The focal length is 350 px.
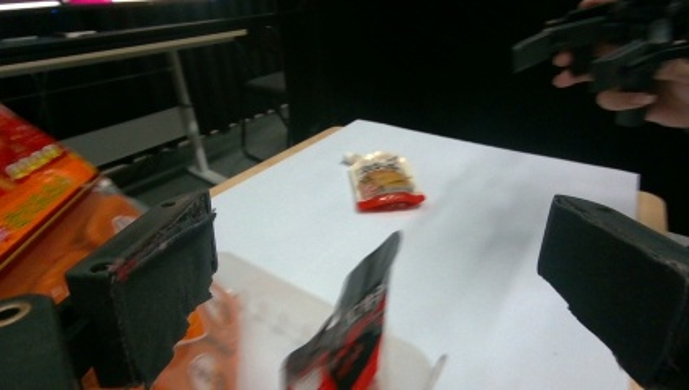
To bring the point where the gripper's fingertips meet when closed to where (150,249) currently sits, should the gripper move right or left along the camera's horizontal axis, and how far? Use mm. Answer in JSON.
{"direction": "left", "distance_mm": 47}

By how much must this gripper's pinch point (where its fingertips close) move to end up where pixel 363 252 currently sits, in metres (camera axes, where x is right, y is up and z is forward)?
(0.011, -0.057, 0.287)

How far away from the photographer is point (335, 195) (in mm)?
510

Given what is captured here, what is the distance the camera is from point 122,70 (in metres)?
1.732

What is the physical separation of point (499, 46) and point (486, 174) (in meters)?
0.740

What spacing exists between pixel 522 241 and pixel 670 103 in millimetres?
188

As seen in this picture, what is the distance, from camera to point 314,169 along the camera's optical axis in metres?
0.580

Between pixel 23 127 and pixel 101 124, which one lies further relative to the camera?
pixel 101 124

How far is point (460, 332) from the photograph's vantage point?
305 mm

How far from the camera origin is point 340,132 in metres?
0.720

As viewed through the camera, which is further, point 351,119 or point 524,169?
point 351,119

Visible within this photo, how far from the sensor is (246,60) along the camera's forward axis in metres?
2.426

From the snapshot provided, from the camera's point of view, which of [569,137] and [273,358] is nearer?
[273,358]

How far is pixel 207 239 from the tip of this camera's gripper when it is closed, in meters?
0.051

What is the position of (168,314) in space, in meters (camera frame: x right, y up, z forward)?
(-0.037, -0.025, 0.074)

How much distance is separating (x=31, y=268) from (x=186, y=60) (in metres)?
2.311

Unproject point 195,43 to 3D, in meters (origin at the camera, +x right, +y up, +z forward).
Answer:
(-0.516, 0.529, 1.216)

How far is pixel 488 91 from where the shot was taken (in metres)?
1.168

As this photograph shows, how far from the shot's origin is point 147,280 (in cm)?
6.7

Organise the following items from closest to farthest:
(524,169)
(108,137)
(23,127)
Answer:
(23,127) < (524,169) < (108,137)

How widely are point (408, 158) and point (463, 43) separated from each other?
76.5cm

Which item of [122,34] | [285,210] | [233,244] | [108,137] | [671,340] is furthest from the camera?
[108,137]

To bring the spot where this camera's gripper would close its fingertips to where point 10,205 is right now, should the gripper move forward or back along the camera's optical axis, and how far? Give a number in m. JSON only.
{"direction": "forward", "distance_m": 0.062}

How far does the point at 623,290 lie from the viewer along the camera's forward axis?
6.9 cm

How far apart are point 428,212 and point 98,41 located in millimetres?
1018

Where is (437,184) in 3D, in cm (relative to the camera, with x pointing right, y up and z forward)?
(13.9, 1.7, 52.7)

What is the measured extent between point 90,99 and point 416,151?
1.733 meters
